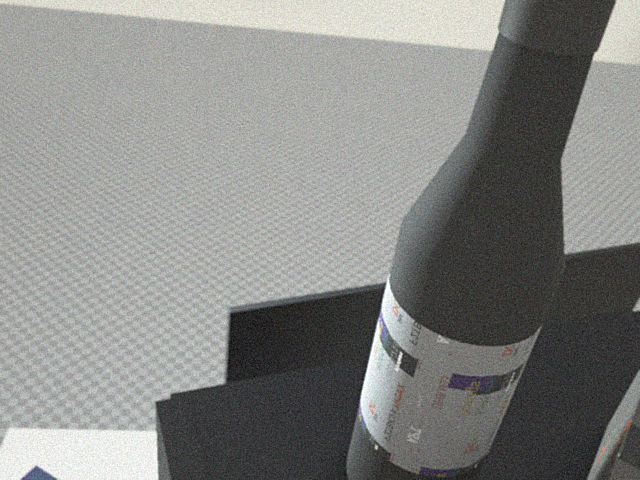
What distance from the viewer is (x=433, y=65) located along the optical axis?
4541 millimetres

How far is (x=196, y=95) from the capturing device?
12.108 feet

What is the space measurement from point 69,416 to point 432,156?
222.5cm

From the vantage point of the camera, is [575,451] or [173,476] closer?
[173,476]

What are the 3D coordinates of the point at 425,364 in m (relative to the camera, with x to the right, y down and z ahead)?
(0.038, 0.045, 0.243)

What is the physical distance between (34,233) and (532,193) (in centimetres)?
257.5

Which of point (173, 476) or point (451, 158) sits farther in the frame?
point (173, 476)

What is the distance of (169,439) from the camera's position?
0.320m

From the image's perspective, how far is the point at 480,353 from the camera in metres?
0.233

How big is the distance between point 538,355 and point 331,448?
0.149 m

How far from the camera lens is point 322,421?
34.1cm

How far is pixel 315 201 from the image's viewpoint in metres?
2.938

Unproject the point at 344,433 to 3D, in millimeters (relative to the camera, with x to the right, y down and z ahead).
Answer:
(12, 98, 336)

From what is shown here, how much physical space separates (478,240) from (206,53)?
4249 mm

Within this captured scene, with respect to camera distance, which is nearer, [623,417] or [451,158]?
[451,158]

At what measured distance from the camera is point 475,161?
21.2 cm

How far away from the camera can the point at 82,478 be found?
925mm

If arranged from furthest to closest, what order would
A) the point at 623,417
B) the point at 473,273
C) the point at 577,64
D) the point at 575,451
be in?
the point at 575,451 → the point at 623,417 → the point at 473,273 → the point at 577,64

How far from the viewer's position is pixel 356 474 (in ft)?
0.995

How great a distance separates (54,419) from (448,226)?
187.5 cm

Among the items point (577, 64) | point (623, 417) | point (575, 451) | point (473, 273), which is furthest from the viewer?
point (575, 451)

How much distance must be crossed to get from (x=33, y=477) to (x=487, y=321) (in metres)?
0.834

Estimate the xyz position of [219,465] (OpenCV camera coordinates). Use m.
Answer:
(-0.047, 0.106, 0.312)
